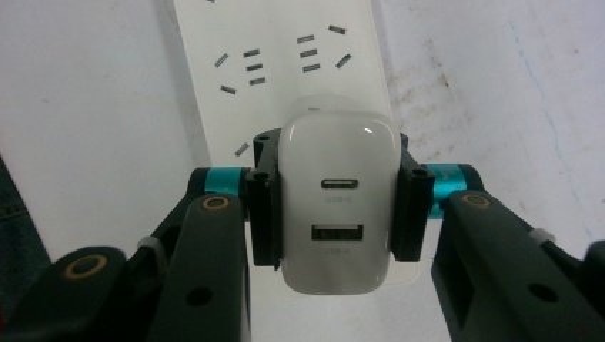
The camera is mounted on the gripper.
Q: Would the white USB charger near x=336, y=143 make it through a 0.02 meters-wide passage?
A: No.
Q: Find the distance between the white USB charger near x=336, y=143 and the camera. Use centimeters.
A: ~8.7 centimeters.
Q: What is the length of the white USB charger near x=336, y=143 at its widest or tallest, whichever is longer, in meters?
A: ~0.057 meters.
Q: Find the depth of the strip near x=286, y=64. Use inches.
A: ~5.4 inches.
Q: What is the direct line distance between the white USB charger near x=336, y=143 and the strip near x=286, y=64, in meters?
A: ~0.067 meters.
